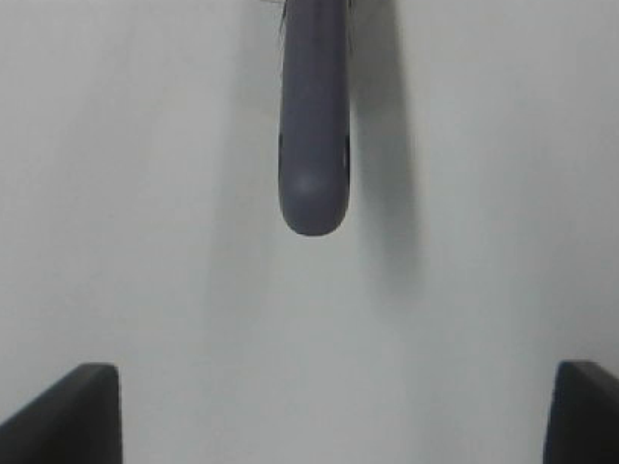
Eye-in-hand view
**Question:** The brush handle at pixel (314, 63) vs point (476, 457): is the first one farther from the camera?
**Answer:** No.

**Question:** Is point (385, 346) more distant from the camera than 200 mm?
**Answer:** Yes.

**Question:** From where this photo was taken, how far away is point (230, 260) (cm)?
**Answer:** 40.2 cm.

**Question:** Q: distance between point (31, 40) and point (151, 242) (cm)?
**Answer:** 16.2 cm.

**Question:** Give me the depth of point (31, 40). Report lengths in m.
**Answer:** 0.470 m.

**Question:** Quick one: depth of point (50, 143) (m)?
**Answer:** 0.437 m.

